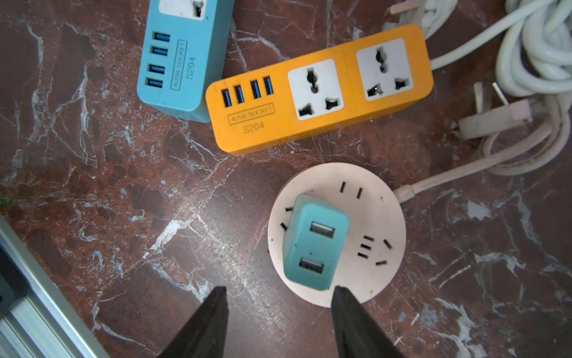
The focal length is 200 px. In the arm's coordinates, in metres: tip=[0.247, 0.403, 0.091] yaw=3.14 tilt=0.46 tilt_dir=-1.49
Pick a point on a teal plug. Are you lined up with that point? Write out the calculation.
Teal plug: pixel (316, 231)
Going straight down, the gripper lands at: (283, 253)
Gap right in the image ≈ 0.018 m
Gap up in the image ≈ 0.026 m
Image right, in the arm's axes = (cos(yaw), sin(yaw)) = (cos(3.14), sin(3.14)) = (-1.000, 0.002)
Image up, in the arm's axes = (-sin(yaw), cos(yaw)) = (-0.002, -1.000)
Move = gap right * image right + gap up * image up = 0.018 * (-1.000, 0.002) + 0.026 * (-0.002, -1.000) = (-0.018, -0.026) m
Goal = tip + move = (0.247, 0.403) + (-0.018, -0.026) = (0.229, 0.377) m
Distance to move = sqrt((-0.018)^2 + (-0.026)^2) = 0.032 m
Lined up (within 0.02 m)? 0.032 >= 0.02, so no
